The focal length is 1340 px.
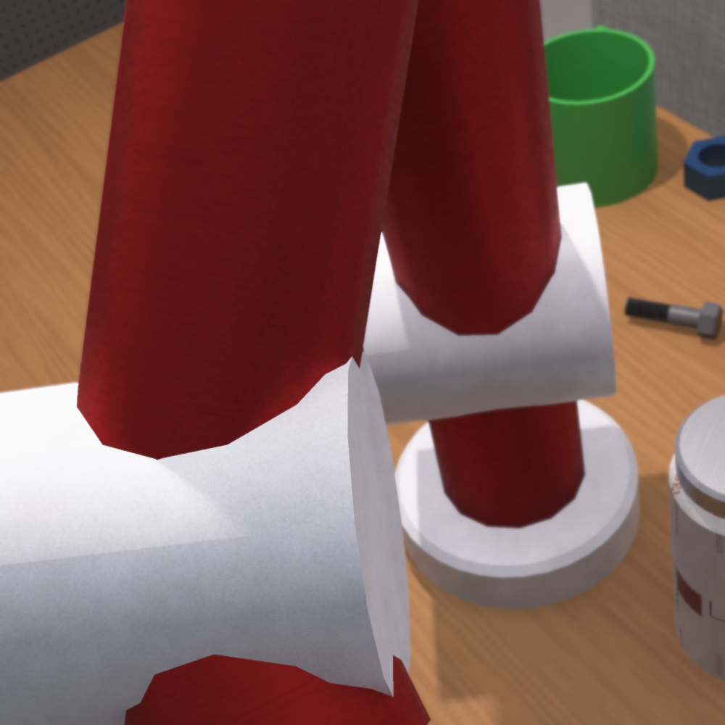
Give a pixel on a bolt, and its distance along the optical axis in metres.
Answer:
(678, 315), 0.774 metres

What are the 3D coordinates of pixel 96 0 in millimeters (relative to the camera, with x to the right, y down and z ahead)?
(-227, -310, 1146)

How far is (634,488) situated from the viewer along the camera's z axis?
0.669m

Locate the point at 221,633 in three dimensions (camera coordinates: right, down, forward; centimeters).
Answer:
(-3.4, 6.4, 31.9)

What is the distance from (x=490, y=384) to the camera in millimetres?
574

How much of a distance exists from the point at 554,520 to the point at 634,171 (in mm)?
296

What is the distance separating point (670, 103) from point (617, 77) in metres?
0.605

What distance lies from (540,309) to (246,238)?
262mm

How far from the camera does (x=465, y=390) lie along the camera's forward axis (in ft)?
1.894

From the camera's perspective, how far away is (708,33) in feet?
4.430

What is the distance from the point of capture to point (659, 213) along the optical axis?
2.824 ft

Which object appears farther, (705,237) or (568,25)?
(568,25)

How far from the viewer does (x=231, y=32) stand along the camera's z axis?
1.015 ft

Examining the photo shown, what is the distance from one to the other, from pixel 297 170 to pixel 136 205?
1.58 inches

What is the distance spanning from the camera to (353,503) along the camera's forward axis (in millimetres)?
314

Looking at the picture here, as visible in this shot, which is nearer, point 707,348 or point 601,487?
point 601,487

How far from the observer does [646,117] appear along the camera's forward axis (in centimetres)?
84.5

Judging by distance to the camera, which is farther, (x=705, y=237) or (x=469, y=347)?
(x=705, y=237)
